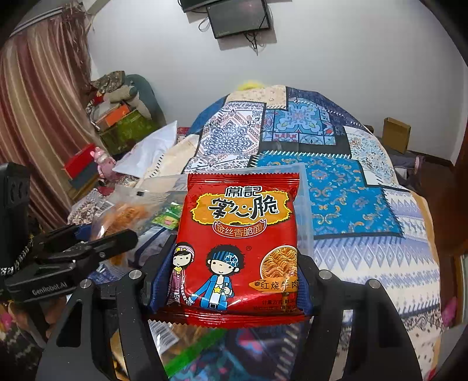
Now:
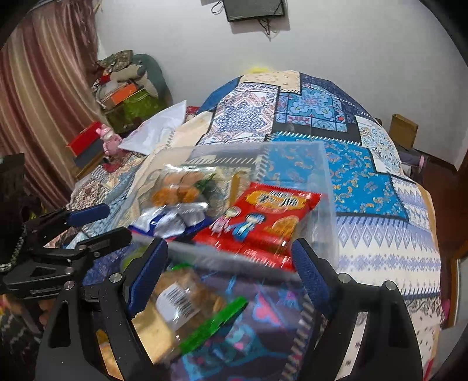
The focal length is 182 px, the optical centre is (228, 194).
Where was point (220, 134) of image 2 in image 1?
[206, 158]
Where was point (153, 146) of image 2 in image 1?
[146, 168]
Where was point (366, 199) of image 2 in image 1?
[355, 217]
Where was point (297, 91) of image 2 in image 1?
[284, 107]
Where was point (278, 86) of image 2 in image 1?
[264, 103]
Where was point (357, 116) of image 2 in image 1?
[346, 127]
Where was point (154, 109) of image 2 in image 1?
[147, 130]
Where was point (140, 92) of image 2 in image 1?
[132, 113]
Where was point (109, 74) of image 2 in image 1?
[102, 95]
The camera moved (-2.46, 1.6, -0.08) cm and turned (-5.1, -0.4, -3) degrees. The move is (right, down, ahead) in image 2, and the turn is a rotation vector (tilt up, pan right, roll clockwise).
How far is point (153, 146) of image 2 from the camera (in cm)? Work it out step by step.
Same point in image 1: (146, 168)
Lens distortion: too large to triangulate
Depth by eye ≈ 83.2 cm
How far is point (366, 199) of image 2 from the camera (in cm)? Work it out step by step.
Same point in image 1: (355, 217)
Lens distortion: too large to triangulate
Depth by eye ≈ 20.9 cm
